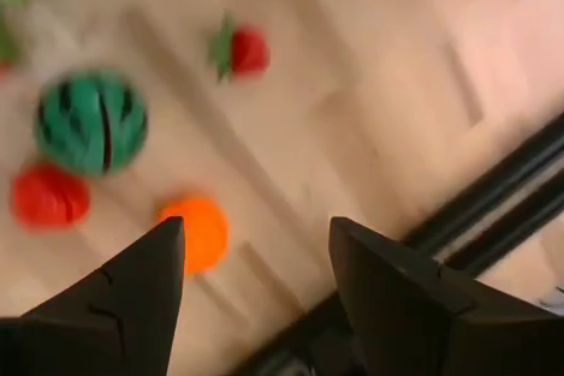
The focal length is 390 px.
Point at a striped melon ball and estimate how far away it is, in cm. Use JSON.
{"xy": [91, 120], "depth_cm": 20.1}
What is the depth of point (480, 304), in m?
0.061
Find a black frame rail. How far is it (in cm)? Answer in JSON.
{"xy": [521, 168], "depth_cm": 33.8}
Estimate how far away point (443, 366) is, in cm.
6.1
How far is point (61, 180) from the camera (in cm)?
23.0
